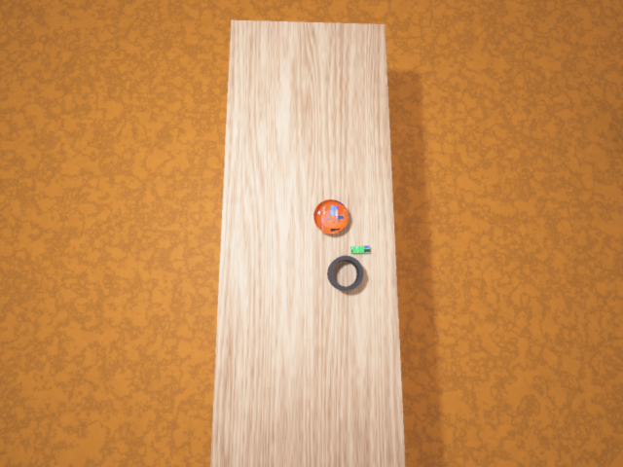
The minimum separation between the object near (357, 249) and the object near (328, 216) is 5.6 cm.
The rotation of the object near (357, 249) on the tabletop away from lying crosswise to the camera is 2°.
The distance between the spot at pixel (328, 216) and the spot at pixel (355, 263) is 17.0 cm.
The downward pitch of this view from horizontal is 80°.
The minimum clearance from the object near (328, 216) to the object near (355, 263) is 7.0 cm.
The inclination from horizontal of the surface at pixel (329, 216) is 1°.
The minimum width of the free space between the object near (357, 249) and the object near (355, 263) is 1.5 cm.
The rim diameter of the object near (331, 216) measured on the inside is 10.1 cm.
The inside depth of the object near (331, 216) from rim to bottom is 3.6 cm.
